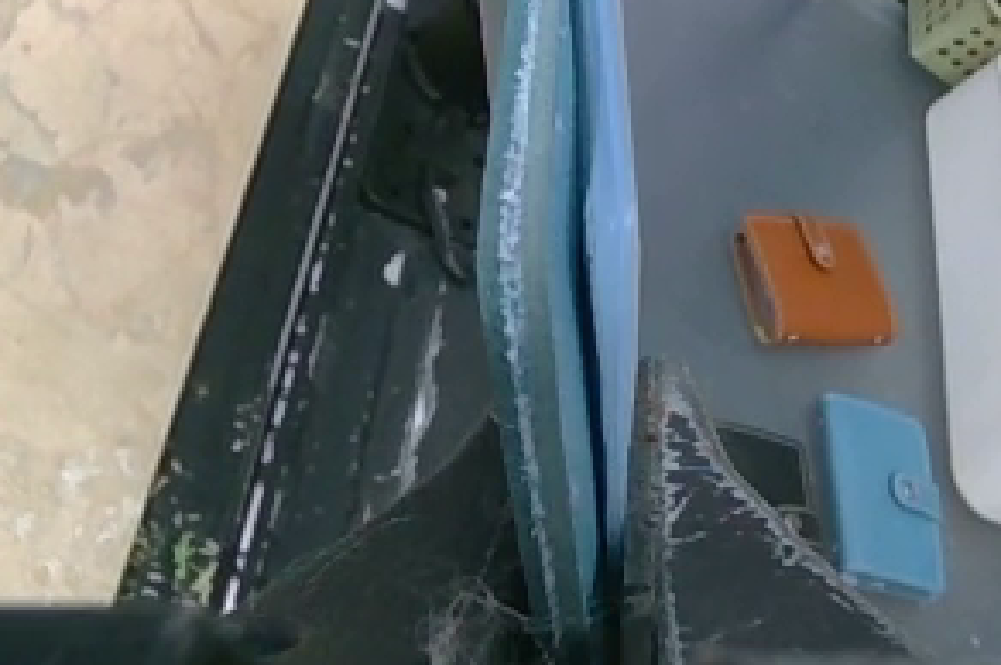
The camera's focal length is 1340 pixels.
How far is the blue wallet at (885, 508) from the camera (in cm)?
75.2
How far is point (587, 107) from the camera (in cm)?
9.7
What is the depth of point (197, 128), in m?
0.610
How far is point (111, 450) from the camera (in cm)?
51.4
